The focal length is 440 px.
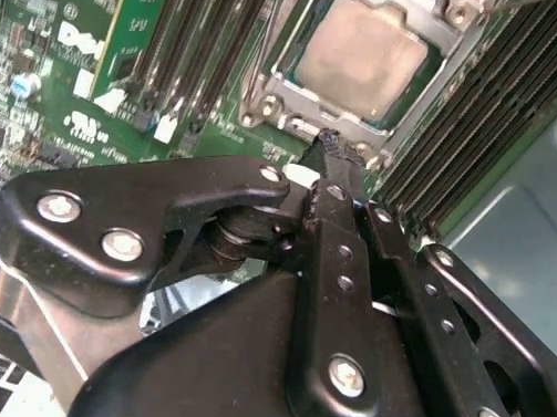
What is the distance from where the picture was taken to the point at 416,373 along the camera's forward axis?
0.255ft

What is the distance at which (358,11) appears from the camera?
0.528ft

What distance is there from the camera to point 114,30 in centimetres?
14.6

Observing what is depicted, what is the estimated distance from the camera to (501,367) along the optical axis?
3.86 inches

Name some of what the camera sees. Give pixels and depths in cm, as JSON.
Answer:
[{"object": "cpu cover", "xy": [460, 12], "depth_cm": 16.0}]

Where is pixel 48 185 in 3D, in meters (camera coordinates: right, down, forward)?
(-0.038, -0.004, 0.074)

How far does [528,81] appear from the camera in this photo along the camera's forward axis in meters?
0.175

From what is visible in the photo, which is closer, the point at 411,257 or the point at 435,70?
the point at 411,257

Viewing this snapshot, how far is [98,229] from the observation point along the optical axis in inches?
2.79

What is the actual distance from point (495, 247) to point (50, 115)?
0.211 meters

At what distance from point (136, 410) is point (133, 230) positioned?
3.0 cm

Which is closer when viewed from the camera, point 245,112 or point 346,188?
point 346,188

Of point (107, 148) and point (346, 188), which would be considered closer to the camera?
point (346, 188)

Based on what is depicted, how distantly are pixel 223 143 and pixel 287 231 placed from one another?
0.103 m

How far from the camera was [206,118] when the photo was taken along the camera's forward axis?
196 mm

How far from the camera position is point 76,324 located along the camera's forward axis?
0.216 feet

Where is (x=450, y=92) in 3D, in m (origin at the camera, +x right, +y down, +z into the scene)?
(0.074, -0.050, 0.182)

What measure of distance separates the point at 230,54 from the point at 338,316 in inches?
5.39
